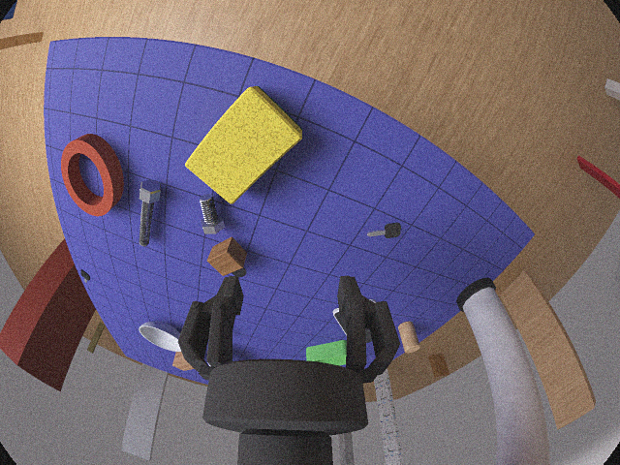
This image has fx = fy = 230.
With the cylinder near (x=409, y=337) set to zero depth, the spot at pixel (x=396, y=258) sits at -8.4 centimetres.
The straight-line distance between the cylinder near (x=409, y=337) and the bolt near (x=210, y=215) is 40.9 centimetres.
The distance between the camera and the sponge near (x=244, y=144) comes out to 18.2 centimetres.
